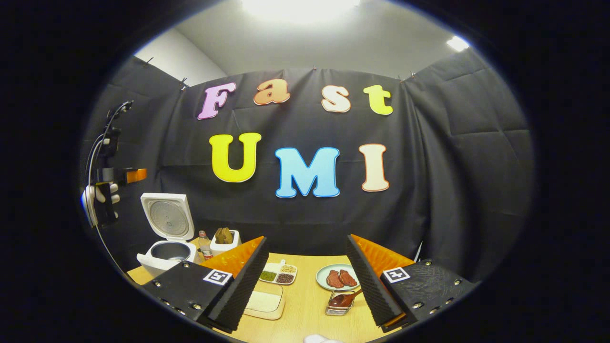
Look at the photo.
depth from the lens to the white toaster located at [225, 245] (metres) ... 0.493
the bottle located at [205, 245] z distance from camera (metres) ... 0.479
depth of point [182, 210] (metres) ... 0.431
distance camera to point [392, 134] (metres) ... 0.824
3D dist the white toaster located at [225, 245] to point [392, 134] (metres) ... 1.115
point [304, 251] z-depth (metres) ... 0.779
